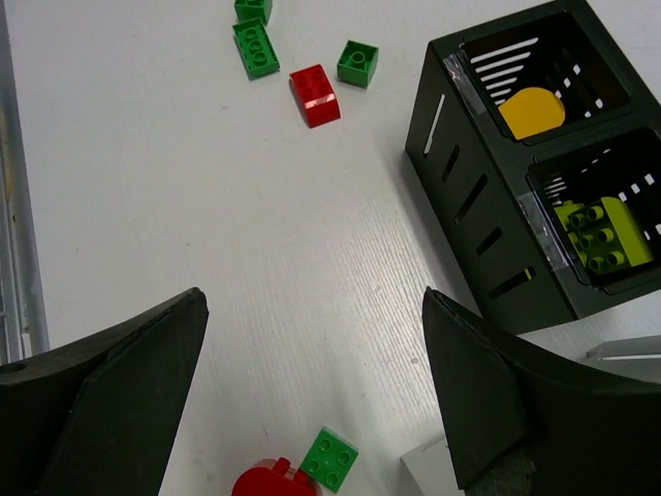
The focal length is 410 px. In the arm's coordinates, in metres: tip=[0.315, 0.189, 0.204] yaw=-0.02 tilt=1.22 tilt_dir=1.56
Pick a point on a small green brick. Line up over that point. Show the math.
Small green brick: pixel (328, 460)
Spot straight below the gripper: (328, 351)
Error right in the image ≈ 0.001 m
Error up in the image ≈ -0.079 m
Image right, in the arm's axes = (cos(yaw), sin(yaw)) = (cos(-0.02), sin(-0.02)) = (1.000, -0.020)
Image up, in the arm's axes = (-sin(yaw), cos(yaw)) = (0.020, 1.000)
Move = error right × image right + error up × image up = 0.001 × (1.000, -0.020) + (-0.079) × (0.020, 1.000) = (-0.001, -0.079) m
Target = tip + move = (0.315, 0.189) + (-0.001, -0.079) = (0.314, 0.110) m
Length of the move = √((-0.001)² + (-0.079)²) = 0.079 m
Lined up to begin with (within 0.02 m)? 0.079 ≥ 0.02, so no
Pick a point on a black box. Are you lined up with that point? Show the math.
Black box: pixel (494, 185)
Spot straight below the gripper: (328, 351)
Error right in the image ≈ 0.099 m
Error up in the image ≈ 0.083 m
Image right, in the arm's axes = (cos(yaw), sin(yaw)) = (cos(-0.02), sin(-0.02)) = (1.000, -0.020)
Image up, in the arm's axes = (-sin(yaw), cos(yaw)) = (0.020, 1.000)
Move = error right × image right + error up × image up = 0.099 × (1.000, -0.020) + 0.083 × (0.020, 1.000) = (0.101, 0.081) m
Target = tip + move = (0.315, 0.189) + (0.101, 0.081) = (0.416, 0.270) m
Length of the move = √(0.101² + 0.081²) = 0.129 m
Lined up (within 0.02 m)? 0.129 ≥ 0.02, so no
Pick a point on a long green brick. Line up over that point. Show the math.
Long green brick: pixel (260, 61)
Spot straight below the gripper: (328, 351)
Error right in the image ≈ -0.070 m
Error up in the image ≈ 0.280 m
Image right, in the arm's axes = (cos(yaw), sin(yaw)) = (cos(-0.02), sin(-0.02)) = (1.000, -0.020)
Image up, in the arm's axes = (-sin(yaw), cos(yaw)) = (0.020, 1.000)
Move = error right × image right + error up × image up = -0.070 × (1.000, -0.020) + 0.280 × (0.020, 1.000) = (-0.064, 0.281) m
Target = tip + move = (0.315, 0.189) + (-0.064, 0.281) = (0.251, 0.470) m
Length of the move = √((-0.064)² + 0.281²) = 0.288 m
Lined up to begin with (within 0.02 m)? 0.288 ≥ 0.02, so no
